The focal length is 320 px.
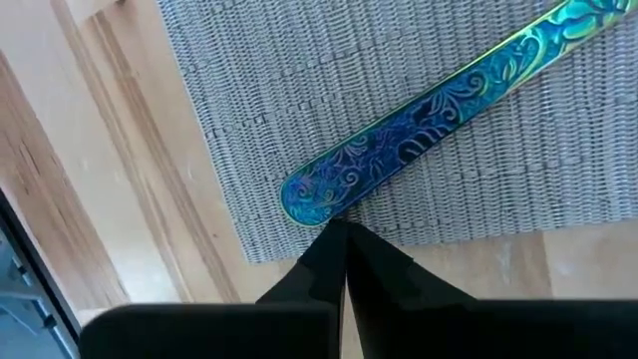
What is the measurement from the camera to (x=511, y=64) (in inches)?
3.16

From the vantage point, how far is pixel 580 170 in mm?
83

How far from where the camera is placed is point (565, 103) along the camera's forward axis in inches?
3.15

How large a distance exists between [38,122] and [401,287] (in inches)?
6.55

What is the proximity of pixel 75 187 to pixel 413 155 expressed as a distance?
0.149 meters

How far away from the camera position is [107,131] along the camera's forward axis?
0.130 m

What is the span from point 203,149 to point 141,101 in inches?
1.20

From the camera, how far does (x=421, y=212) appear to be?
10.0 centimetres

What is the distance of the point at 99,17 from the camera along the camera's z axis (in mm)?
114

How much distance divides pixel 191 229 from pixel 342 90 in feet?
0.273

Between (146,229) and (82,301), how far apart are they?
7.5cm

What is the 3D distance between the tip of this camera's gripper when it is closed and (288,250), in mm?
25

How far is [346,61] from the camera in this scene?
9.3 centimetres

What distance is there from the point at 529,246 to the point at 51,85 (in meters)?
0.185

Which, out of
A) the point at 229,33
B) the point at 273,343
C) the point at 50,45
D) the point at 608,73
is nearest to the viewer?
the point at 273,343

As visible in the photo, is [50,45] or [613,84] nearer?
[613,84]

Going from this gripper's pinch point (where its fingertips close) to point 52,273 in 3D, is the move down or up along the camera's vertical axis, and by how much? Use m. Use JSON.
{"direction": "down", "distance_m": 0.032}

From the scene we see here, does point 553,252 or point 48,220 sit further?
point 48,220

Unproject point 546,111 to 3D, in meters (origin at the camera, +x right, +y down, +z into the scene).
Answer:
(0.058, -0.018, 0.082)

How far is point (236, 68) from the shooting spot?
0.342 ft

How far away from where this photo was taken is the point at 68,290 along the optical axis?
17.3 cm

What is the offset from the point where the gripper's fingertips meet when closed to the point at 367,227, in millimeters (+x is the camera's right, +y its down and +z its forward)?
(6, -3, -2)

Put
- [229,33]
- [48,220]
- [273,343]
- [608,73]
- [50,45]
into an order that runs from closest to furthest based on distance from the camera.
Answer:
[273,343] → [608,73] → [229,33] → [50,45] → [48,220]

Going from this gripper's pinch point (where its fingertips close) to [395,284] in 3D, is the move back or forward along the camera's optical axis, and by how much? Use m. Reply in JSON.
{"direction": "back", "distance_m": 0.045}

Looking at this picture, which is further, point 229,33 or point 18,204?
point 18,204

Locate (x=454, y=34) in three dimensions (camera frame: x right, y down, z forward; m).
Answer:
(0.035, -0.038, 0.083)

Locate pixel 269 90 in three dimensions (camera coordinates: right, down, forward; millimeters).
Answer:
(-15, -29, 103)
